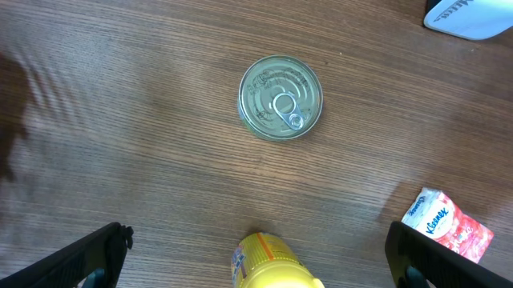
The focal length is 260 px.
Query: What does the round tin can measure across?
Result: 8 centimeters
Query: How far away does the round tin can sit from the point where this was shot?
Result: 23 centimeters
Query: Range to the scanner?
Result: 26 centimeters
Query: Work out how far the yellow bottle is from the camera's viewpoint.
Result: 17 centimeters
